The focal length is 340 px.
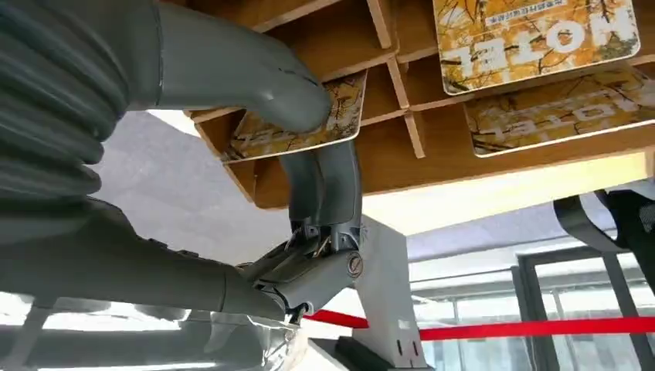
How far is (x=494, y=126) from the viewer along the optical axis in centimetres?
11.8

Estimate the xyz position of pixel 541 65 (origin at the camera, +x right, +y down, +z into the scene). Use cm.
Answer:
(6.8, -3.9, 10.6)

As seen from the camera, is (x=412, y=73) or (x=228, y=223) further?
(x=228, y=223)

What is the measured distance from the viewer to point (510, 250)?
8.958 feet

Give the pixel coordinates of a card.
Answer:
[344,116]

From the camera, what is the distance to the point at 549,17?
0.106 metres

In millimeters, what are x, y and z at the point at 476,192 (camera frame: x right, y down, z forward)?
(206, 7, 462)

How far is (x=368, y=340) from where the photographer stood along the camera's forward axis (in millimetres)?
1157

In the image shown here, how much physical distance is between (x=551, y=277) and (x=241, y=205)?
8.444ft

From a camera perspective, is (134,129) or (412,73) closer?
(412,73)

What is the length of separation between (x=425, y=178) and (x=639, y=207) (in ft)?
3.439

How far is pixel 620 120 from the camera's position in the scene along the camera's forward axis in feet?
0.313

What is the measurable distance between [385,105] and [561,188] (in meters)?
0.425

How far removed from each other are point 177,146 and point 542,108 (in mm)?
1747

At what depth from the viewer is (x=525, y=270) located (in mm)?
2754

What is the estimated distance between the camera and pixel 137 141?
1619 millimetres

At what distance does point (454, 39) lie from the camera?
0.117 metres
